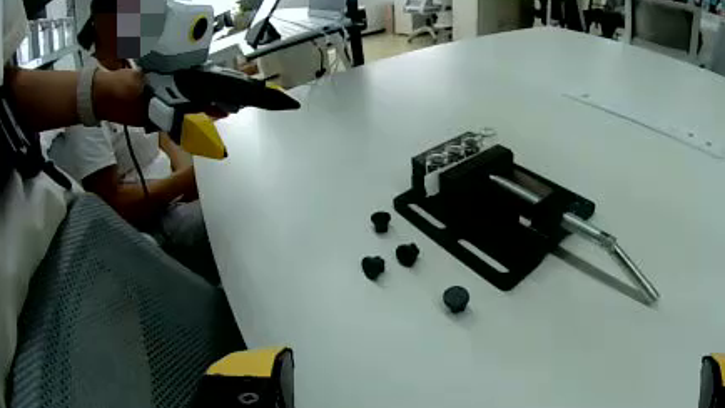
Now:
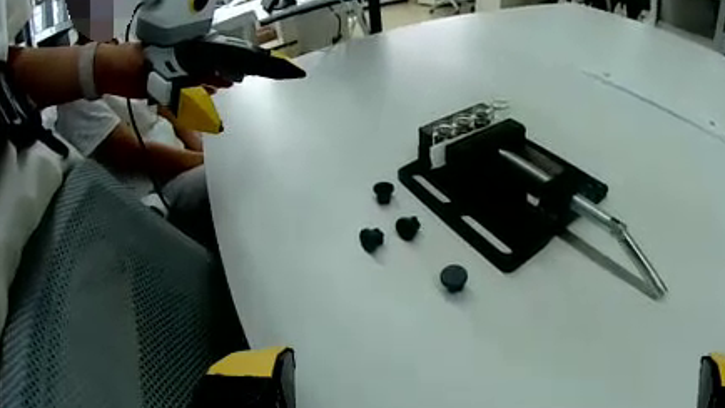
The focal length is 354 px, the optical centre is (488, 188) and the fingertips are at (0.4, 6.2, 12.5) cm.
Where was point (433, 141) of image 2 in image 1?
[426, 170]
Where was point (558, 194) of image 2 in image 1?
[549, 214]
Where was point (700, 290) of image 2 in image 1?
[691, 294]
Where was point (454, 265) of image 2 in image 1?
[455, 286]
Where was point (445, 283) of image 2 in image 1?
[448, 304]
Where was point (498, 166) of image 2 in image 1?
[490, 190]
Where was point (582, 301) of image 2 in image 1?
[578, 313]
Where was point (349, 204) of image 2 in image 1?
[349, 234]
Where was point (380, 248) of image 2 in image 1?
[382, 274]
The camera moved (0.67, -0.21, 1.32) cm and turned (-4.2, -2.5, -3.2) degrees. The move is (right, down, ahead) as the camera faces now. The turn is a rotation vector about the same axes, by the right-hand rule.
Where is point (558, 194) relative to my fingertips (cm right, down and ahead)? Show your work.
Same point in image 1: (549, 214)
Lens distortion: small
Corrected for the turn = (549, 214) rotated by (4.2, 2.5, 3.2) degrees = (564, 192)
Parallax in x = 564 − 558 = 6 px, too small to triangulate
Estimated depth ≈ 26.5 cm
Right of the camera = (x − centre x) × depth / focal length = (558 − 488) × 26.5 / 354 = 5.2 cm
Down from the camera = (y − centre y) × depth / focal length = (194 − 188) × 26.5 / 354 = 0.4 cm
Offset = (right, down, depth) − fingertips = (5.2, 0.4, 26.5) − (0.4, 6.2, 12.5) = (4.8, -5.8, 14.0) cm
Would the fingertips close on that exact spot? no
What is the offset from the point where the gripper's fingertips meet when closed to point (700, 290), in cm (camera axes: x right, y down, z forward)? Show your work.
Same point in image 1: (691, 294)
Lens distortion: too large to triangulate
Estimated depth ≈ 24.0 cm
Right of the camera ≈ 17.0 cm
Down from the camera ≈ 8.2 cm
Offset = (right, down, depth) − fingertips = (17.0, 8.2, 24.0) − (0.4, 6.2, 12.5) = (16.6, 2.0, 11.5) cm
Would the fingertips close on that exact spot? no
